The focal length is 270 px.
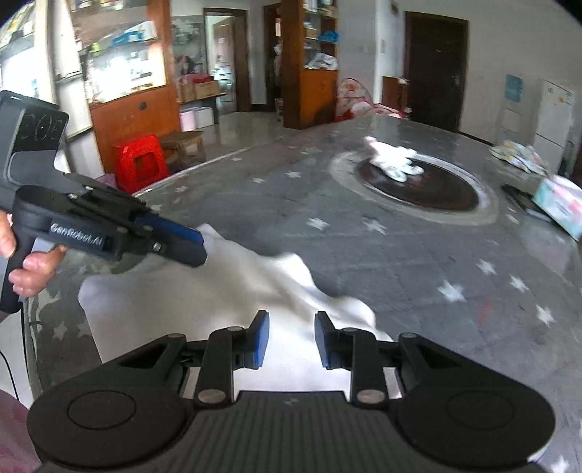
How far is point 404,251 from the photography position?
269 mm

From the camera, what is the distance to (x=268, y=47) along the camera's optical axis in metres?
3.512

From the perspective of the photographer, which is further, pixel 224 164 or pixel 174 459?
pixel 224 164

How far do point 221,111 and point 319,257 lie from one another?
4.695 meters

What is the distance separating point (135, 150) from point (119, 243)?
5.650ft

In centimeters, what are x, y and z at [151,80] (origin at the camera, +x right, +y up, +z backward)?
(-109.0, 134.6, -159.7)

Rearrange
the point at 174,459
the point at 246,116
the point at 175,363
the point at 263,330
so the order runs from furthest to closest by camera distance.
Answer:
the point at 246,116
the point at 263,330
the point at 175,363
the point at 174,459

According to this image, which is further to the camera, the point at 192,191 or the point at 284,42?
the point at 284,42

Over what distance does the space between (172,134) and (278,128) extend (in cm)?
174.1

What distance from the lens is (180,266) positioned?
0.220 m

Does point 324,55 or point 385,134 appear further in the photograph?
point 324,55

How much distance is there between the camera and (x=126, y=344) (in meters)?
0.161

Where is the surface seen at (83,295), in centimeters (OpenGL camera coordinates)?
(-18.1, -3.9, -18.3)

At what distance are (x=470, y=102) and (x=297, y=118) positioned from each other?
2.654m

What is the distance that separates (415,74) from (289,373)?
4.673 m

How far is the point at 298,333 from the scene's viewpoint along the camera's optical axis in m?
0.179

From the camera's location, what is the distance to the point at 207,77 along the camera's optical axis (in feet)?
10.986

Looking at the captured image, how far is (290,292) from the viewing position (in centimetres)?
20.0

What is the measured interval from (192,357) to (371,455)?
6.4 cm

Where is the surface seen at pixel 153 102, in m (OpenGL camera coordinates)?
(-1.059, 1.151, -1.661)

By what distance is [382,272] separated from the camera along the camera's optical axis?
0.801 ft

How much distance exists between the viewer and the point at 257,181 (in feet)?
1.332

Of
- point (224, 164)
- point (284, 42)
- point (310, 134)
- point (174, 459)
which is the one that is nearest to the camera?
point (174, 459)
